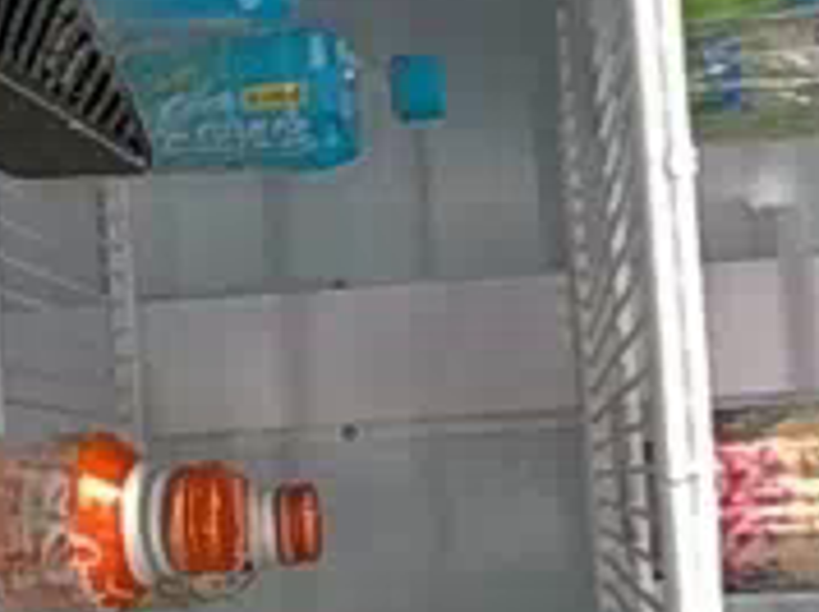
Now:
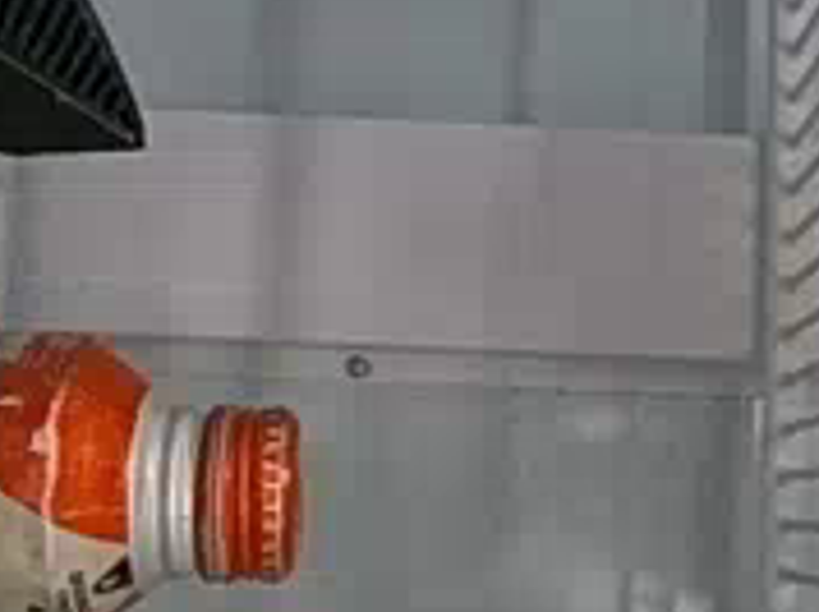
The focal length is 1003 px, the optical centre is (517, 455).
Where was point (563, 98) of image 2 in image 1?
[453, 258]
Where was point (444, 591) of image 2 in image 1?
[414, 560]
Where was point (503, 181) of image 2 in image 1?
[420, 317]
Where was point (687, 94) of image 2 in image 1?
[528, 245]
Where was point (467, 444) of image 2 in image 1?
[418, 472]
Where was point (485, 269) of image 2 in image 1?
[416, 370]
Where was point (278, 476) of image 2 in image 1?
[310, 516]
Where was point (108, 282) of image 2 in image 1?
[200, 404]
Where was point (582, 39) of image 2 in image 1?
[460, 220]
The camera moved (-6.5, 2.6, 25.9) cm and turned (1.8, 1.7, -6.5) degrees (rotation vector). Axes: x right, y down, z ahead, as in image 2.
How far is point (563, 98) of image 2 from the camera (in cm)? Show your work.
In image 1: (453, 258)
Lens distortion: small
Corrected for the turn = (453, 258) rotated by (-1.8, -1.7, 6.5) degrees = (444, 282)
Shift in y = 282 − 98 = 184 px
Pixels from centre = 282 − 455 = -173 px
Depth = (focal length × move down − pixels from centre × move ahead) ÷ shift = (1003 × 2.6 − (-173) × 25.9) ÷ 184 = (2607.8 − (-4480.7)) ÷ 184 = 7088.5 ÷ 184 = 38.5 cm
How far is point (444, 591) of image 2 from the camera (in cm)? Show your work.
In image 1: (414, 560)
Lens distortion: small
Corrected for the turn = (414, 560) rotated by (-1.8, -1.7, 6.5) degrees = (370, 578)
Shift in x = 370 − 444 = -74 px
Pixels from centre = 370 − 517 = -147 px
Depth = (focal length × move right − pixels from centre × move ahead) ÷ shift = (1003 × (-6.5) − (-147) × 25.9) ÷ (-74) = (-6519.5 − (-3807.3)) ÷ (-74) = -2712.2 ÷ (-74) = 36.7 cm
